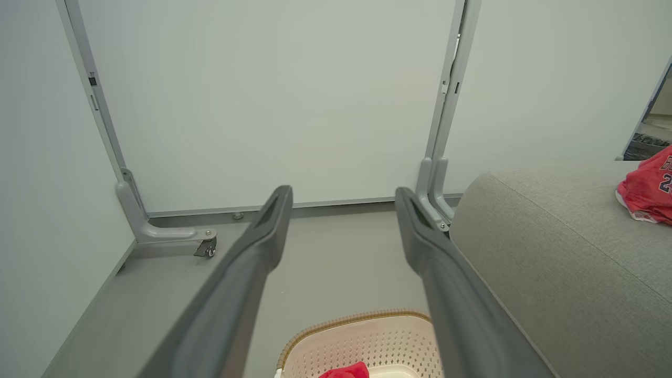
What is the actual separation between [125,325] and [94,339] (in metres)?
0.062

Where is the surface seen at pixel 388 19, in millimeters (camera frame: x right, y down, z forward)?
(141, -440, 692)

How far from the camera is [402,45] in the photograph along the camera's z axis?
28.78 inches

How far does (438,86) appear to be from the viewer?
2.653ft

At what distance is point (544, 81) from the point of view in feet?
2.814

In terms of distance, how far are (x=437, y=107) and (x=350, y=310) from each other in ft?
2.188

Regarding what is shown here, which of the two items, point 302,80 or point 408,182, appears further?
point 408,182

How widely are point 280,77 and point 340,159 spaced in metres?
0.310

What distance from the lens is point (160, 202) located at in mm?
797

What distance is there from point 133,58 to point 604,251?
3.365 ft

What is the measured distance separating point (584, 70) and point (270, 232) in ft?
4.128

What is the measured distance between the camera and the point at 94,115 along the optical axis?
1.799 ft

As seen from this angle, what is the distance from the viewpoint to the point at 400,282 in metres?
0.713

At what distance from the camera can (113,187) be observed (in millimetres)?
609

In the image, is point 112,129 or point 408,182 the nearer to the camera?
point 112,129

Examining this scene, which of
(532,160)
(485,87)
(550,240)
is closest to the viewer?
(550,240)

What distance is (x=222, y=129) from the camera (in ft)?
2.410

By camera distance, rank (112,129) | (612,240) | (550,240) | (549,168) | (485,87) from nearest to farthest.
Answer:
(612,240)
(550,240)
(549,168)
(112,129)
(485,87)

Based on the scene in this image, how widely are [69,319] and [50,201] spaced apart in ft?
0.747

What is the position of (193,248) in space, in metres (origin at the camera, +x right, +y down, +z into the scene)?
(-0.425, 0.199, 0.757)

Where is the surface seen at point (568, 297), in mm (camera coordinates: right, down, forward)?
(372, 187, 395)

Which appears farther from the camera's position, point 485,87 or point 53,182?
point 485,87

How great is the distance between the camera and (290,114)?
0.756 metres
